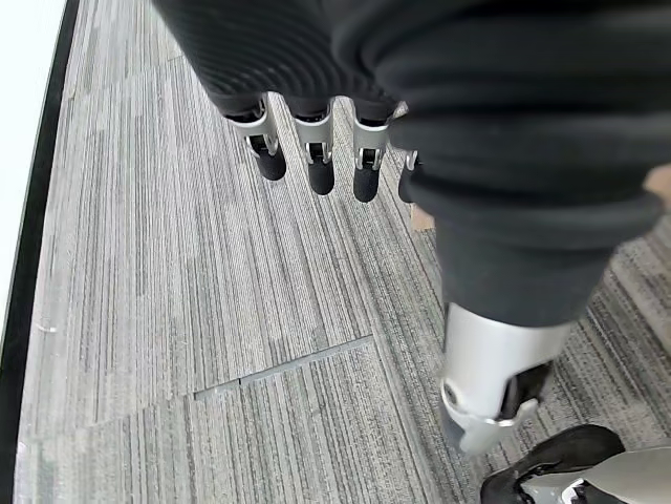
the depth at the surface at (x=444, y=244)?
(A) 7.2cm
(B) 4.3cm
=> A
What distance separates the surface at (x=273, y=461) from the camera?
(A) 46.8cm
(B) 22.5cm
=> A
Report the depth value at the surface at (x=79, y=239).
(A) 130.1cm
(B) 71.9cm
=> B
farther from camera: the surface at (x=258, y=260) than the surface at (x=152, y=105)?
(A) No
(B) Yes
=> A
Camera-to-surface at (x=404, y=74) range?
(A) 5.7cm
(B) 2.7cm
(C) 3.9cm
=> A
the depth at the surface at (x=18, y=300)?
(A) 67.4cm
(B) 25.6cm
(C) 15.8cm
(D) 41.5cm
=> A
